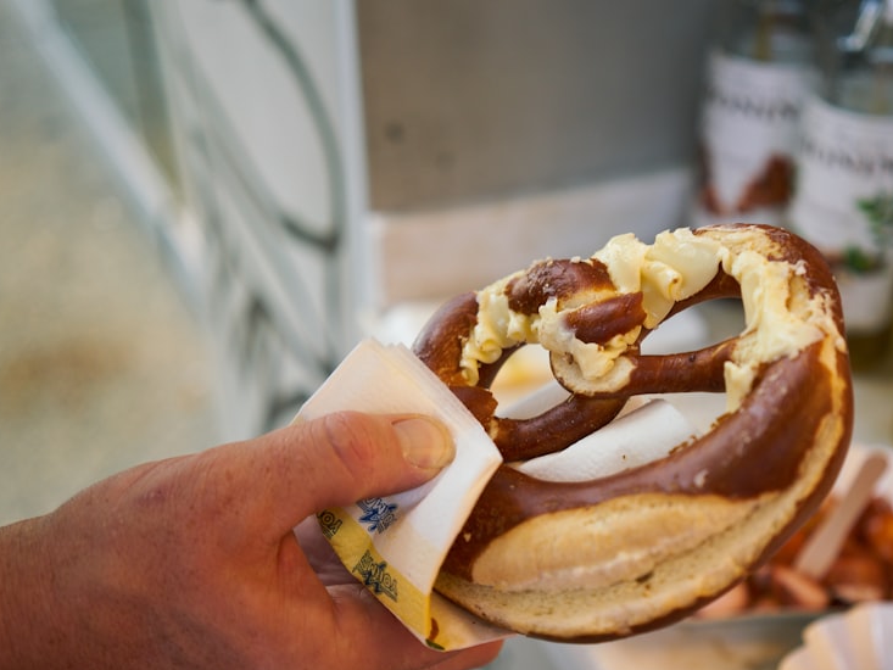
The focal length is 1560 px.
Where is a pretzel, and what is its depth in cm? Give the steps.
Pixel: (663, 498)
Opposite edges: (476, 612), (809, 246)
Size in pixels = √((809 - 476)² + (612 - 246)²) = 495 px
Actual size ≈ 15.8 cm
Depth = focal length · actual size / size in pixels = 1560 · 15.8 / 495 = 49.8 cm
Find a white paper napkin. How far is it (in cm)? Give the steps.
Pixel: (448, 500)
Opposite edges: (299, 532), (668, 405)
Size in pixels = √((668 - 299)² + (532 - 405)²) = 390 px
Actual size ≈ 13.0 cm
Depth = focal length · actual size / size in pixels = 1560 · 13.0 / 390 = 52.0 cm
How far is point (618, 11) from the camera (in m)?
0.871
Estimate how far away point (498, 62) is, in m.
0.855
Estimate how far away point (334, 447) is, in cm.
50.0
